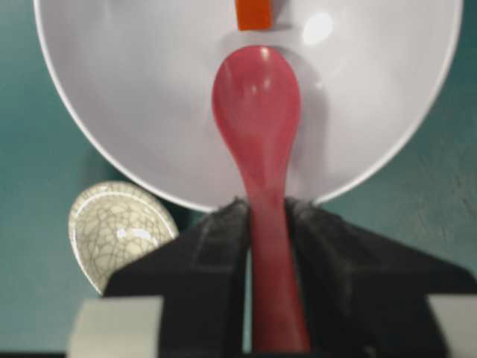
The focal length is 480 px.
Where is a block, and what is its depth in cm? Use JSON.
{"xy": [253, 13], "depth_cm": 21.1}
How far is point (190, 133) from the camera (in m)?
0.22
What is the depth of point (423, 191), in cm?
25.5
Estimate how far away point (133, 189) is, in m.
0.25
